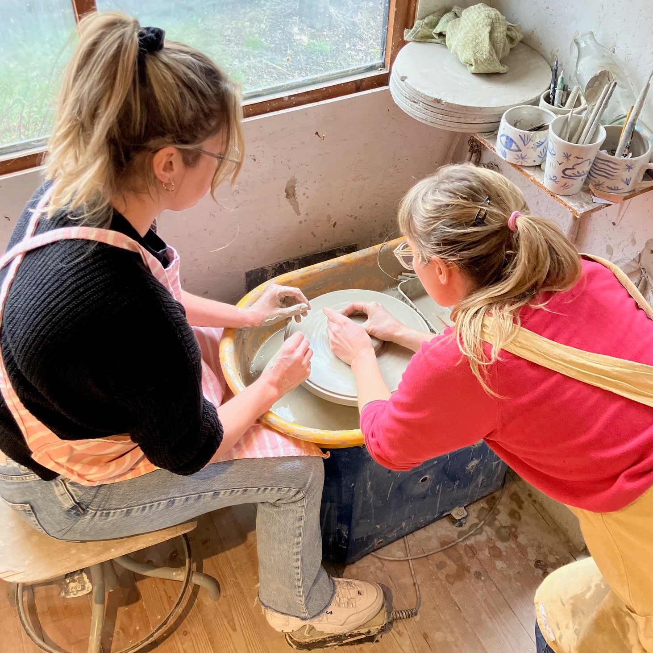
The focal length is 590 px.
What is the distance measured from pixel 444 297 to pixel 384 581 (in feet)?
3.33

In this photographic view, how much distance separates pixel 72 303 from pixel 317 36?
1.16 m

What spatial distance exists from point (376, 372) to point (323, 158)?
80cm

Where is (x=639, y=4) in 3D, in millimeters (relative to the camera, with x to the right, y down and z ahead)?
(680, -700, 1274)

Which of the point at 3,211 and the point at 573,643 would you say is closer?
the point at 573,643

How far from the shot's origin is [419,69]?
4.98ft

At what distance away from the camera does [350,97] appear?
1701 mm

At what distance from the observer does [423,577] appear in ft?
5.67

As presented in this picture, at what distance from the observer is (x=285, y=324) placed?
1791 mm

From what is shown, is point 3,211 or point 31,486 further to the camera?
point 3,211

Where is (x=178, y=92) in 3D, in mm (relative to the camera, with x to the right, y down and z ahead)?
(-222, -351, 879)

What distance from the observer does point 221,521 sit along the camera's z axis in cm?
185

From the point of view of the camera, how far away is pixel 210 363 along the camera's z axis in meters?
1.59

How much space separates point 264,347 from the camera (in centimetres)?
174

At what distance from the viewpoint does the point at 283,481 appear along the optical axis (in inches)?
51.3

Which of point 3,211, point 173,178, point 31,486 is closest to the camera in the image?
point 173,178

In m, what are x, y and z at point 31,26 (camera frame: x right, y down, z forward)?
(-0.66, -0.67, 1.31)

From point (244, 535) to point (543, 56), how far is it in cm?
163

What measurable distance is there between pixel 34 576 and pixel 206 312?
0.69 meters

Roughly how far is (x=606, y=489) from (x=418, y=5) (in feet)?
4.41

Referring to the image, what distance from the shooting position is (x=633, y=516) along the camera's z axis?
95 cm

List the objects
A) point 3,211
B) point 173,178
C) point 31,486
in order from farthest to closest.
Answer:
1. point 3,211
2. point 31,486
3. point 173,178
